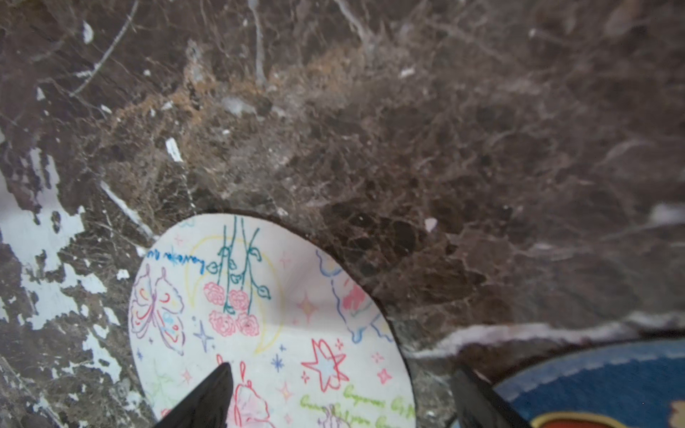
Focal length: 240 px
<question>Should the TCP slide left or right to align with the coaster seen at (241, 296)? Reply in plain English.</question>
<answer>I'd say left.</answer>
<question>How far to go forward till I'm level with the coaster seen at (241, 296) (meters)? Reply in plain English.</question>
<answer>About 0.028 m, forward only.</answer>
